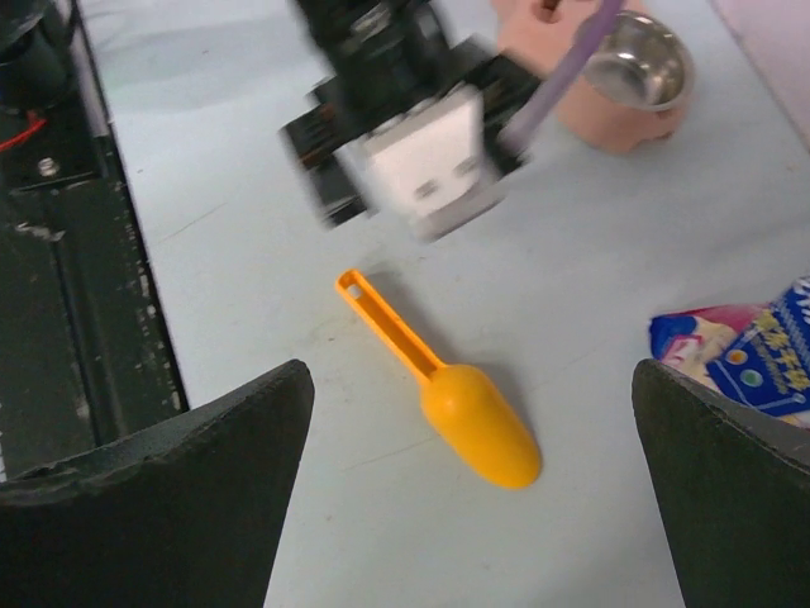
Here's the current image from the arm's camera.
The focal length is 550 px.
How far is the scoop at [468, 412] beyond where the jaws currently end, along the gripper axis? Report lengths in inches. 4.9
